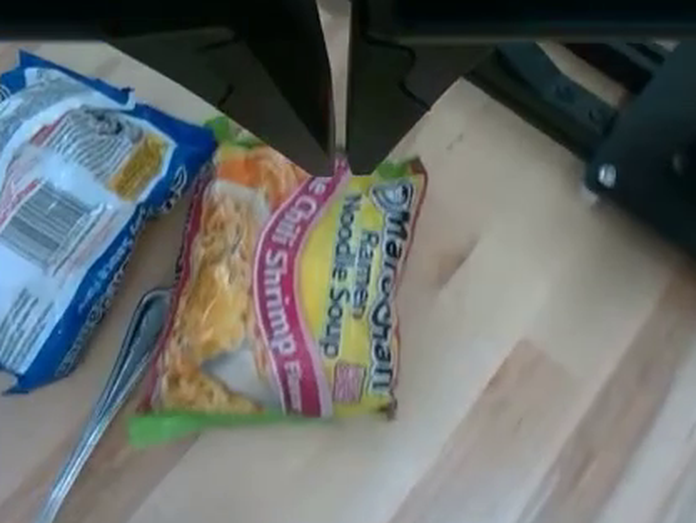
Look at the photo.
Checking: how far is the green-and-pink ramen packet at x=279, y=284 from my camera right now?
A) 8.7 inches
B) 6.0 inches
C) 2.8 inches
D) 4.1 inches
A

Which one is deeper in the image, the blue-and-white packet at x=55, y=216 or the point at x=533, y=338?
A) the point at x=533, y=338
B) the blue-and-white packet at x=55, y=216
A

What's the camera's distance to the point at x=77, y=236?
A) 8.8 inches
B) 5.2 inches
A

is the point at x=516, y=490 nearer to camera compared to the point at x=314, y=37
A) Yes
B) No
B

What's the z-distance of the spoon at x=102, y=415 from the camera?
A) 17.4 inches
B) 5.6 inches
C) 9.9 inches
C

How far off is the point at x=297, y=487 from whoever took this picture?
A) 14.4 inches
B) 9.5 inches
B

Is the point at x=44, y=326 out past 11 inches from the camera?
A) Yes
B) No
B

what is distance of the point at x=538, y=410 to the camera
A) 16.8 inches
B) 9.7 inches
B

